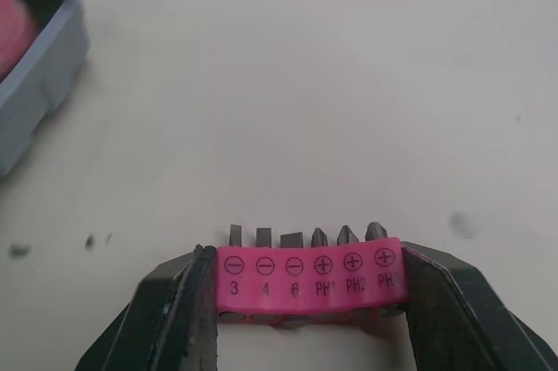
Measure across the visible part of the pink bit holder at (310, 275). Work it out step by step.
True size ≈ 1.6 cm
Edges: (309, 248), (312, 315)
Size in the image = √((312 − 309)² + (315 − 248)²) = 67 px
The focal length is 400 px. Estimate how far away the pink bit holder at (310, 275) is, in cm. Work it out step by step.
Depth = focal length × true size / size in the image = 400 × 1.6 / 67 = 9.6 cm
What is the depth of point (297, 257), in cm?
9.9
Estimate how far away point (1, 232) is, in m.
0.107
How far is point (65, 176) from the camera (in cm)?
11.9
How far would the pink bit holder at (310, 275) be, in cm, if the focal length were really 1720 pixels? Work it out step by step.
Depth = focal length × true size / size in the image = 1720 × 1.6 / 67 = 41.1 cm
